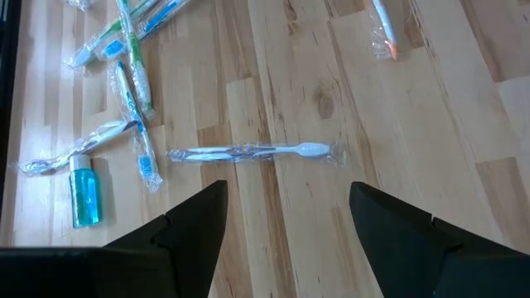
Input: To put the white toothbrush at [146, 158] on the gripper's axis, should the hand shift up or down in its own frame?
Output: The gripper should go down.
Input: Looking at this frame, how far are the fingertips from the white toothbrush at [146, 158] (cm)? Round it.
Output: About 26 centimetres straight-line.
